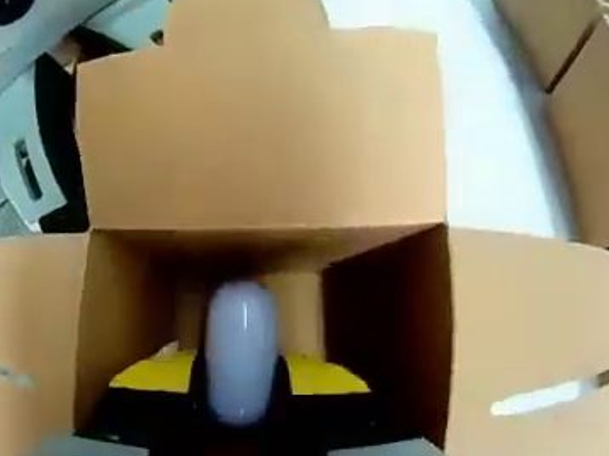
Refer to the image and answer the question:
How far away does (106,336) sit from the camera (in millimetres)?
89

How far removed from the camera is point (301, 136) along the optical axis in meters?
0.08

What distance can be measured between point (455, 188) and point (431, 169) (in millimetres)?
105

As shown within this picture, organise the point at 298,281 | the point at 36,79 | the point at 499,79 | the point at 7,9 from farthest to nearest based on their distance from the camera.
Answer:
the point at 499,79 > the point at 298,281 > the point at 36,79 > the point at 7,9

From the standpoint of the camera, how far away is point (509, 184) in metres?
0.17

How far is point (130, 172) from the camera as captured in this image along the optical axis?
80 mm

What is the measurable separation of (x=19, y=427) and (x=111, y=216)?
7.0 centimetres

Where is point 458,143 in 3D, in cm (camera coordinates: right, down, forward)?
(8.6, -4.3, 18.0)

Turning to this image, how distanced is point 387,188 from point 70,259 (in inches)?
3.23

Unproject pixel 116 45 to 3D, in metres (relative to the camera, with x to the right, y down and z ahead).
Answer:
(-0.071, -0.070, 0.111)

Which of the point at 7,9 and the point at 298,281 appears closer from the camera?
the point at 7,9

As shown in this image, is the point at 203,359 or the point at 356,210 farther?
the point at 203,359

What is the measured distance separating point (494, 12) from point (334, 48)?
0.730 ft

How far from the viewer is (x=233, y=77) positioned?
76 millimetres

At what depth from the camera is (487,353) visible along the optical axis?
0.07 metres

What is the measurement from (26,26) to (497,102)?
0.772ft

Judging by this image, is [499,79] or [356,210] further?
[499,79]

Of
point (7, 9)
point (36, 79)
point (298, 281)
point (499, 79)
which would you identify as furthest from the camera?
point (499, 79)

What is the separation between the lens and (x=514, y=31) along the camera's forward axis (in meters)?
0.20

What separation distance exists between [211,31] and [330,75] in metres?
0.03

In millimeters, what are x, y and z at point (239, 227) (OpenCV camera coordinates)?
(-15, 0, 82)

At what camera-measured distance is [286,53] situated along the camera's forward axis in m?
0.07

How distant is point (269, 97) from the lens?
3.04 inches
